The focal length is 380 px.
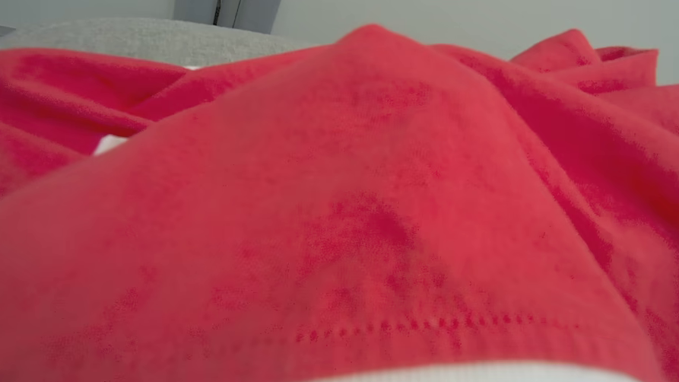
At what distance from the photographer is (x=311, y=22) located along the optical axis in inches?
17.21

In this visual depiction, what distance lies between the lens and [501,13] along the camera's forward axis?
1.445 ft

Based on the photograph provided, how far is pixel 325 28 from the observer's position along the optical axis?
0.45m

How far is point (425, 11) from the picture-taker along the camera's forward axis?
43.6cm

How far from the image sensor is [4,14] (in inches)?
15.44

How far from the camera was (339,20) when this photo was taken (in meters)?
0.44

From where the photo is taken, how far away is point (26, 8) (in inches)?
15.39

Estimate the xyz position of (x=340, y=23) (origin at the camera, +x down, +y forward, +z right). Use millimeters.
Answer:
(-203, 443, 1)

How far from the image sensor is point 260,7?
1.344 feet

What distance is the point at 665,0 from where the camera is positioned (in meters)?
0.42
